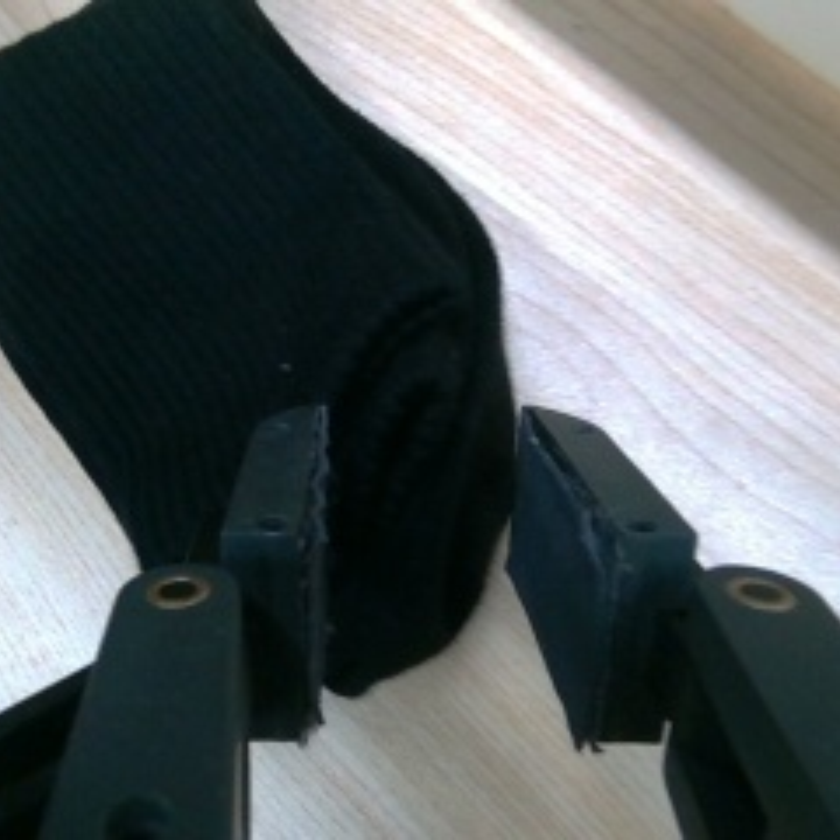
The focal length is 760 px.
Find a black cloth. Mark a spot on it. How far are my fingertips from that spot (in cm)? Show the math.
Where the fingertips would meet: pixel (415, 463), depth ≈ 11.2 cm
Black cloth: pixel (211, 253), depth ≈ 13.0 cm
Ahead = object depth - fingertip depth = 13.0 - 11.2 = 1.8 cm
Right of the fingertips ≈ -3.3 cm
Down from the fingertips ≈ -3.5 cm
Distance = sqrt(ahead^2 + right^2 + down^2) = sqrt(1.8^2 + (-3.3)^2 + (-3.5)^2) = 5.1 cm
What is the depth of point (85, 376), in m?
0.13
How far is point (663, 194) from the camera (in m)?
0.14
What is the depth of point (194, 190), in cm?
13.1
